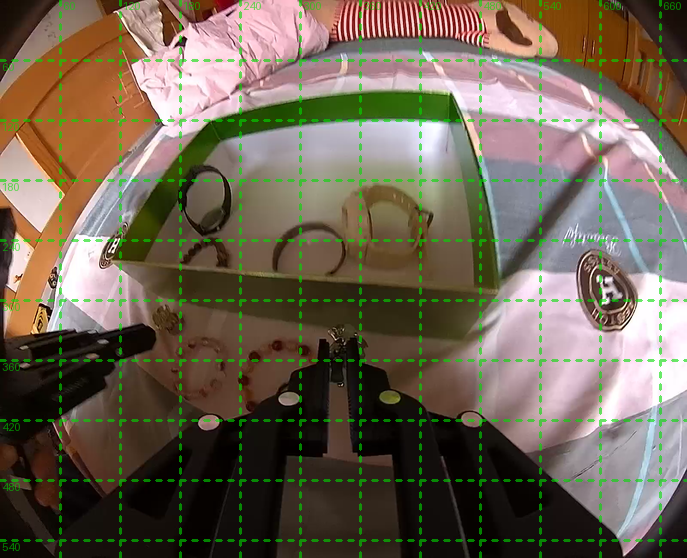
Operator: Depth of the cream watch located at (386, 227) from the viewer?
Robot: approx. 21.0 centimeters
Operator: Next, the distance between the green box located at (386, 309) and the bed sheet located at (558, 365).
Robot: approx. 13.6 centimeters
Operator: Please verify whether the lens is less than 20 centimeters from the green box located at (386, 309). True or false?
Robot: true
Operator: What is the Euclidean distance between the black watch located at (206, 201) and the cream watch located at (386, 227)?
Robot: approx. 21.3 centimeters
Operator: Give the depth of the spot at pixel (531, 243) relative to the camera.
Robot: approx. 17.2 centimeters
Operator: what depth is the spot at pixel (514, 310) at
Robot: approx. 15.6 centimeters
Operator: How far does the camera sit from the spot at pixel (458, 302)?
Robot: approx. 10.8 centimeters
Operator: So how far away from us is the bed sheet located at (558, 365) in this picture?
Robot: approx. 12.9 centimeters
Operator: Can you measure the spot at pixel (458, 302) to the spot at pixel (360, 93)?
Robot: approx. 21.3 centimeters
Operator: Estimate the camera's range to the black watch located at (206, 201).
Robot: approx. 27.6 centimeters
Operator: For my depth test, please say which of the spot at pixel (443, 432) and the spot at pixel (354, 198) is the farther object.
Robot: the spot at pixel (354, 198)
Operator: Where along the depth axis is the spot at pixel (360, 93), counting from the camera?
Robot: approx. 20.5 centimeters
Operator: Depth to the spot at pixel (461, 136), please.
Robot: approx. 16.5 centimeters
